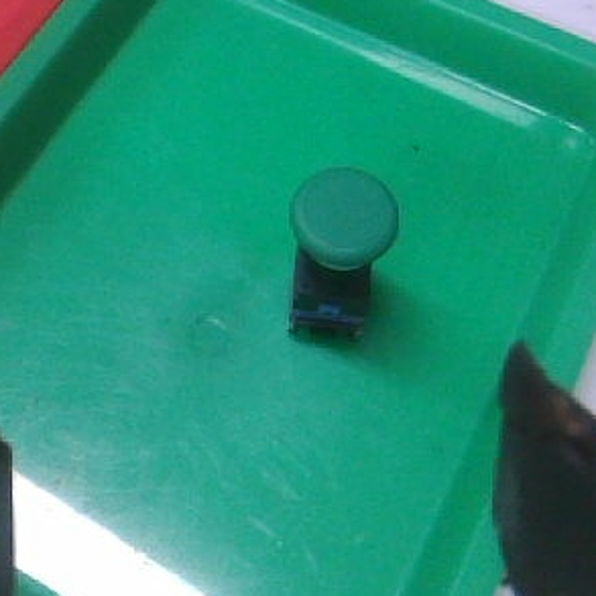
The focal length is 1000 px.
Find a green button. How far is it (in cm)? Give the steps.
Location: (344, 212)
Edge pixels: (298, 241), (390, 195)
Size in pixels = √((390 - 298)² + (241 - 195)²) = 103 px
Real size ≈ 3.7 cm
Distance = focal length · real size / size in pixels = 1000 · 3.7 / 103 = 35.9 cm
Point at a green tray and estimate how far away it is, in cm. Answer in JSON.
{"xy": [255, 503], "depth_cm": 36.4}
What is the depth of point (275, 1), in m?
0.488
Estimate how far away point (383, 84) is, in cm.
46.4
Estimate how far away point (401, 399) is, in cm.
38.6
